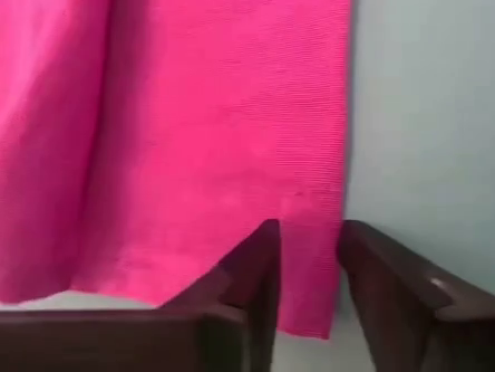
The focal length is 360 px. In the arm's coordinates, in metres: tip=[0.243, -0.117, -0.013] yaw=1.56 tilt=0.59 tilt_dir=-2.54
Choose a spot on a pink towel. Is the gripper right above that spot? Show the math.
Pink towel: pixel (134, 91)
Going straight down, the gripper lands at: (312, 237)
Offset right in the picture ≈ -0.067 m
Offset up in the picture ≈ 0.052 m
Picture right, in the arm's axes = (cos(yaw), sin(yaw)) = (cos(1.56), sin(1.56)) = (0.011, 1.000)
Picture up, in the arm's axes = (-sin(yaw), cos(yaw)) = (-1.000, 0.011)
Move = offset right * picture right + offset up * picture up = -0.067 * (0.011, 1.000) + 0.052 * (-1.000, 0.011) = (-0.053, -0.066) m
New position = tip + move = (0.243, -0.117) + (-0.053, -0.066) = (0.190, -0.183) m
Distance to move = sqrt((-0.053)^2 + (-0.066)^2) = 0.085 m
Lined up (within 0.02 m)? 0.085 >= 0.02, so no
